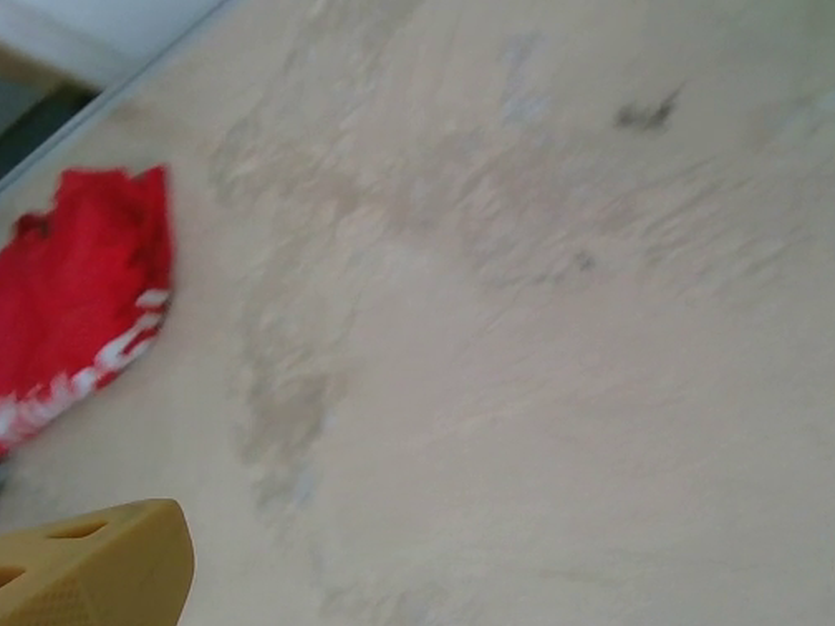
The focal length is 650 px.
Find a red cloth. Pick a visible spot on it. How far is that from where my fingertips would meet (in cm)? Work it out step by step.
Where the fingertips would meet: pixel (516, 532), depth ~ 9.4 cm
Red cloth: pixel (78, 288), depth ~ 48.9 cm
Forward = object depth - fingertip depth = 48.9 - 9.4 = 39.5 cm
Right of the fingertips ~ -32.8 cm
Down from the fingertips ~ -4.0 cm
Total distance = sqrt(forward**2 + right**2 + down**2) = sqrt(39.5**2 + (-32.8)**2 + (-4.0)**2) = 51.5 cm
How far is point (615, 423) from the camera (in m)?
0.284
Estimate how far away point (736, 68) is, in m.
0.288
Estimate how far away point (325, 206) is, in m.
0.421
